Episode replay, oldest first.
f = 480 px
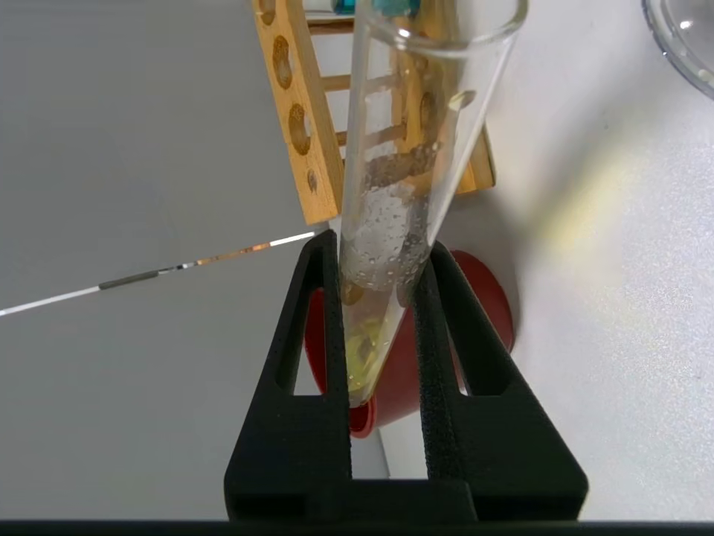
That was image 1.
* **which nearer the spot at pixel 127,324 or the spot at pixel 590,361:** The spot at pixel 590,361
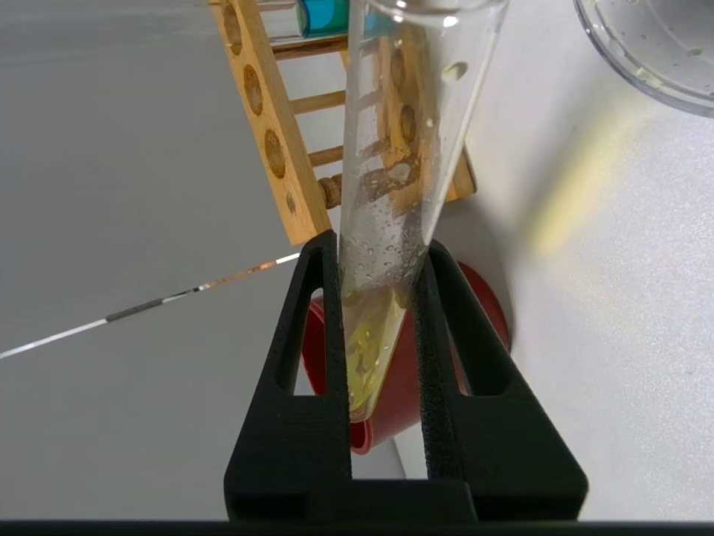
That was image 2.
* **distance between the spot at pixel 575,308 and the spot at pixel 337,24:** 6.6 inches
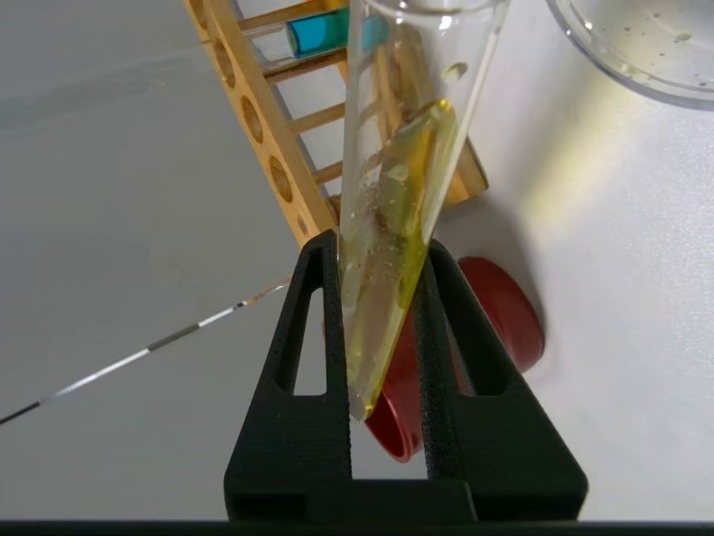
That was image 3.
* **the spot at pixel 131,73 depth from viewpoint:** 15.5 inches
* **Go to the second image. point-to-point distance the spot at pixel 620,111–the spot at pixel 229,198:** 12.4 inches
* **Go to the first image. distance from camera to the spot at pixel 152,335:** 14.8 inches
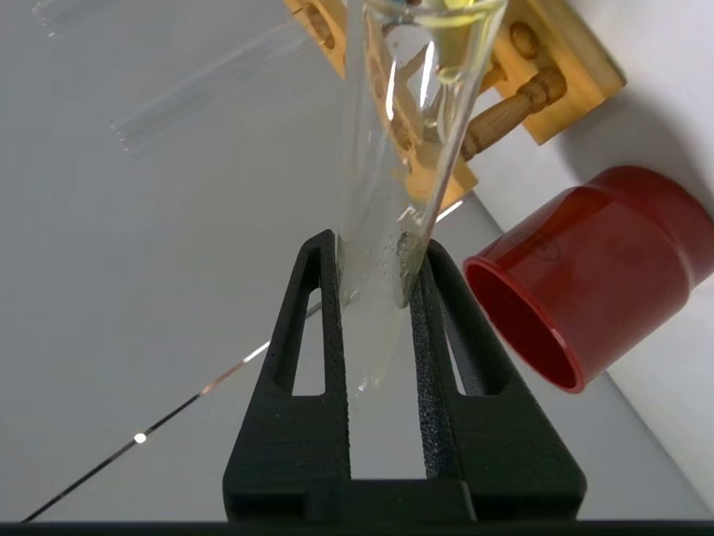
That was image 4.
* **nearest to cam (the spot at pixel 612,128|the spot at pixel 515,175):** The spot at pixel 612,128
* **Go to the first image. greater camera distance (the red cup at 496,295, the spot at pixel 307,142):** The red cup at 496,295
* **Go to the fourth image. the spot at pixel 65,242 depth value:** 15.8 inches
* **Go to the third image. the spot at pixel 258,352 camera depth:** 16.2 inches
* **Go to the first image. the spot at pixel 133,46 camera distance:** 14.5 inches
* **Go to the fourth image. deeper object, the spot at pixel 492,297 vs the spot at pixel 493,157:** The spot at pixel 493,157
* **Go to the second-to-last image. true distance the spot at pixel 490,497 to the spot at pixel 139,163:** 15.7 inches
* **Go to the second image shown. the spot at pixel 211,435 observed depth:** 15.5 inches
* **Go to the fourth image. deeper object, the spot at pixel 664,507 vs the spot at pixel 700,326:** The spot at pixel 664,507
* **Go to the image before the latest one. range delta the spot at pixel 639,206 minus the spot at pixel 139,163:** -8.8 inches
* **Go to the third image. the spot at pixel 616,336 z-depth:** 8.1 inches
